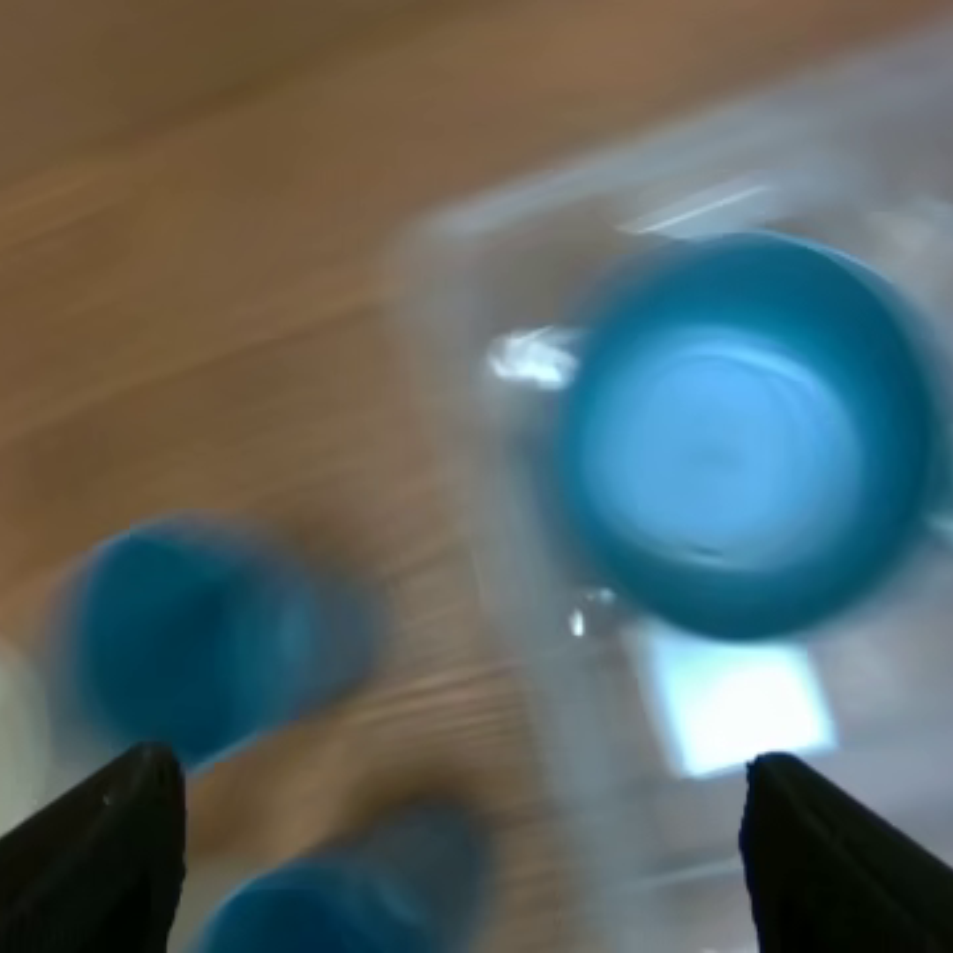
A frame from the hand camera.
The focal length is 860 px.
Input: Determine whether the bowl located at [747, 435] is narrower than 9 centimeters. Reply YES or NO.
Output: NO
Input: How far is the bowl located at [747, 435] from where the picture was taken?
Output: The range from the camera to the bowl located at [747, 435] is 39.8 centimeters.
